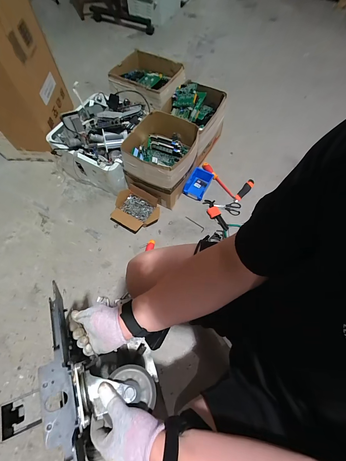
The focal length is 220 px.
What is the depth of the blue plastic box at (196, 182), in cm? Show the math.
Opposite edges: (205, 169), (190, 197)
Physical size parallel to the image plane ≈ 15.7 cm
Apparent size = sqrt((205 - 190)^2 + (197 - 169)^2) = 32 px
Depth = focal length * physical size / apparent size = 220 * 15.7 / 32 = 107.9 cm
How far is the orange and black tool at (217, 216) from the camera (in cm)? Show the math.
Opposite edges: (210, 206), (226, 231)
Physical size parallel to the image plane ≈ 13.8 cm
Apparent size = sqrt((226 - 210)^2 + (231 - 206)^2) = 30 px
Depth = focal length * physical size / apparent size = 220 * 13.8 / 30 = 101.2 cm
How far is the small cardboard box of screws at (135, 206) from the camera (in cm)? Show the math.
Opposite edges: (117, 196), (157, 220)
Physical size parallel to the image plane ≈ 21.6 cm
Apparent size = sqrt((157 - 117)^2 + (220 - 196)^2) = 47 px
Depth = focal length * physical size / apparent size = 220 * 21.6 / 47 = 101.1 cm
